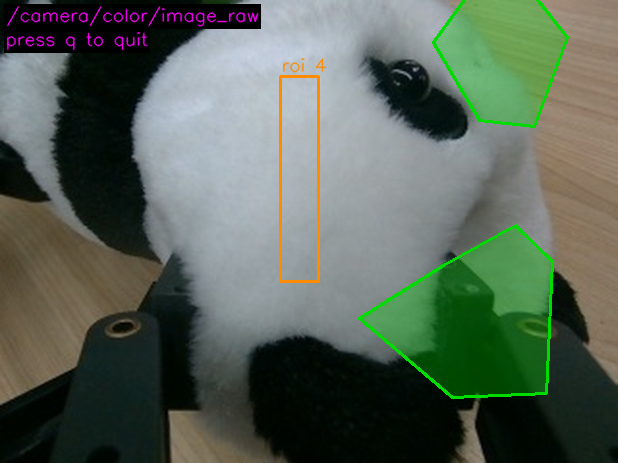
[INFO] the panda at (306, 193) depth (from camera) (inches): 3.3
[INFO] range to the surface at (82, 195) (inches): 5.2
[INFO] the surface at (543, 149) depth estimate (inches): 9.2
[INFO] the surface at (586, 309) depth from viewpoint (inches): 7.2
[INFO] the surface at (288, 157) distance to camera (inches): 3.4
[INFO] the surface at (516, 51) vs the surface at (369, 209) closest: surface at (369, 209)
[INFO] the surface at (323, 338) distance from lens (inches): 3.4
